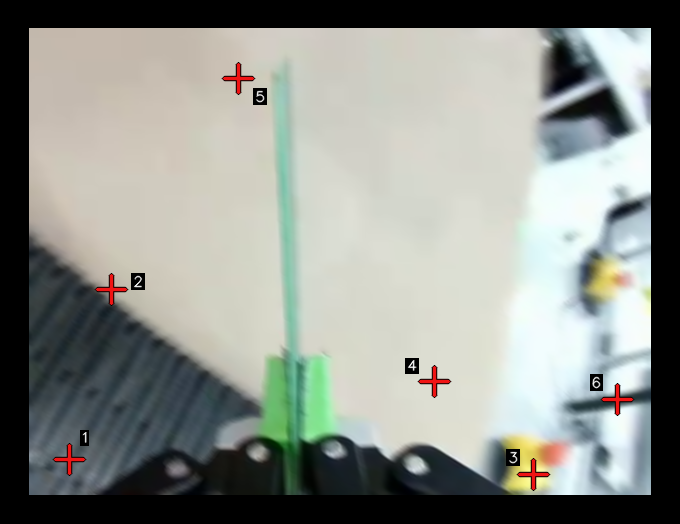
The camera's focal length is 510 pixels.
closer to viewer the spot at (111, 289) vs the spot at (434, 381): The spot at (111, 289)
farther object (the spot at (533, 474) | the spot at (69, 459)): The spot at (533, 474)
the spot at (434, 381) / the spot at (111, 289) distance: 10.8 inches
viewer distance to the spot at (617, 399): 27.8 inches
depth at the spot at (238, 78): 14.0 inches
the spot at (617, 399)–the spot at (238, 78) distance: 28.2 inches
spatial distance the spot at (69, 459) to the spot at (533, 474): 25.0 inches
